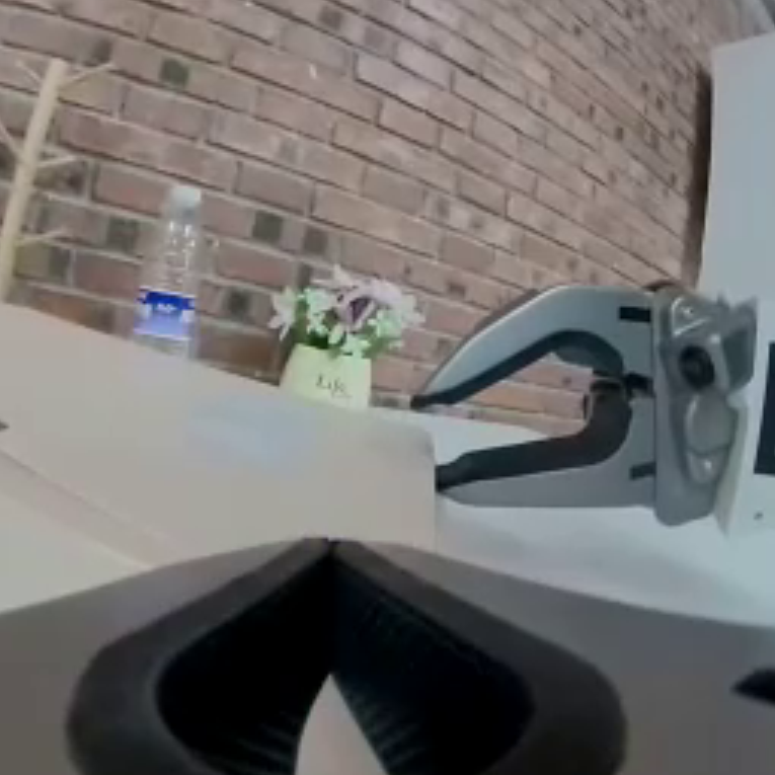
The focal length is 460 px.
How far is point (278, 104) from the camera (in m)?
0.634
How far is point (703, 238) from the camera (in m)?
1.033
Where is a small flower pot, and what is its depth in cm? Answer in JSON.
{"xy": [317, 375], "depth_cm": 59.6}
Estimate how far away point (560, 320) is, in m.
0.194
